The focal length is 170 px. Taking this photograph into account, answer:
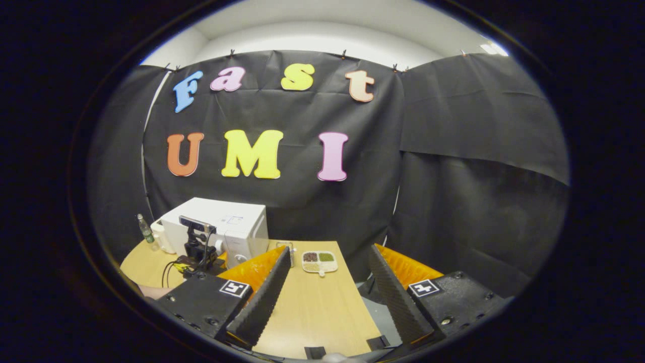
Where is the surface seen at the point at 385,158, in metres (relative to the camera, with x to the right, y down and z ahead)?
(0.389, -0.196, 0.970)

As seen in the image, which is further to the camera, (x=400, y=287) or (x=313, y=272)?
(x=313, y=272)

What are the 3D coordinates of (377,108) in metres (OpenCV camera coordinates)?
(0.337, -0.557, 0.886)

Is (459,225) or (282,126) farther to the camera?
(282,126)

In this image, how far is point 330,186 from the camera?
942 millimetres

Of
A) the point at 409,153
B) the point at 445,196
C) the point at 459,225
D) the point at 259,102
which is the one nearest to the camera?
the point at 459,225

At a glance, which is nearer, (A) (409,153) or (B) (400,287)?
(B) (400,287)

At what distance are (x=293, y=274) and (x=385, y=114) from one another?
114.8 centimetres

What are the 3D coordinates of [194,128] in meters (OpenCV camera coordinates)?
(-0.825, -0.406, 0.701)

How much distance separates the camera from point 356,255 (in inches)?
42.33

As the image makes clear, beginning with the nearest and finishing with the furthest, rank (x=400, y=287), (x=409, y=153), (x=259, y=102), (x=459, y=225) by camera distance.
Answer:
1. (x=400, y=287)
2. (x=459, y=225)
3. (x=259, y=102)
4. (x=409, y=153)

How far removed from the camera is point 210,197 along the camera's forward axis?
816 mm

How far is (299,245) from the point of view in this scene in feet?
2.65

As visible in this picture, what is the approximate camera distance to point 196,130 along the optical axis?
27.92 inches

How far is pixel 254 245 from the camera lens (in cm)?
52.0

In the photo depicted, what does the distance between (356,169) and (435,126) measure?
0.56 metres

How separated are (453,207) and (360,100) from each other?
0.88m

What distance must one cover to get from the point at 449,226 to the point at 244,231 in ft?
2.94

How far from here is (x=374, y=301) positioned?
3.172 ft

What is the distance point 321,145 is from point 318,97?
36.0 cm

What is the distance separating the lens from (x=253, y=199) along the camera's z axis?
2.876 feet

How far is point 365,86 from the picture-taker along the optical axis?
0.85 m

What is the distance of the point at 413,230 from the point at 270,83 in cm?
135.2
